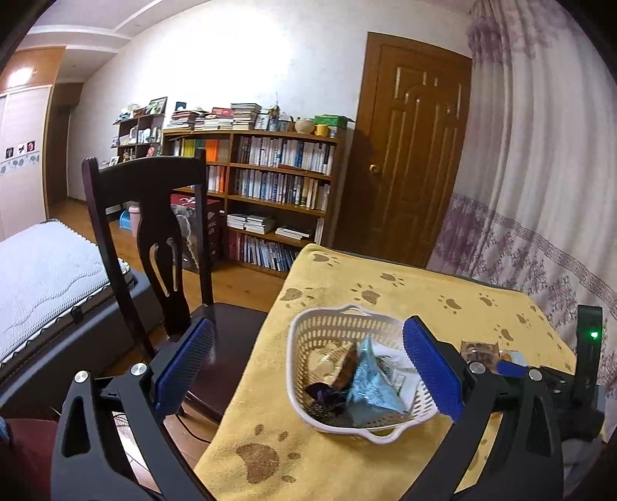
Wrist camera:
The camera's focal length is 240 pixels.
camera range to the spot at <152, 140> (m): 1.94
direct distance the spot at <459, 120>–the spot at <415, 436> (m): 1.93
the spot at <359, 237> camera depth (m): 1.85
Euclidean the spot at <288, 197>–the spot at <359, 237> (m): 0.63
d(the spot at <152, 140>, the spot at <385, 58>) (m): 2.35
